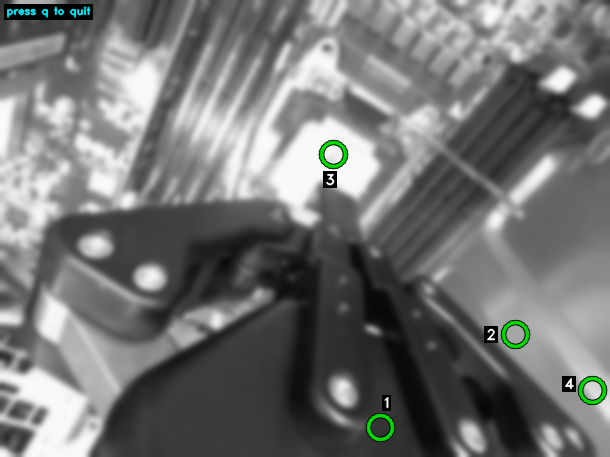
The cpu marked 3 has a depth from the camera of 18.0 cm.
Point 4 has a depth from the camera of 12.6 cm.
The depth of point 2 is 16.1 cm.
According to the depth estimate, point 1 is 6.8 cm from the camera.
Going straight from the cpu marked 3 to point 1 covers 13.3 cm.
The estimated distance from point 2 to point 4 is 3.7 cm.
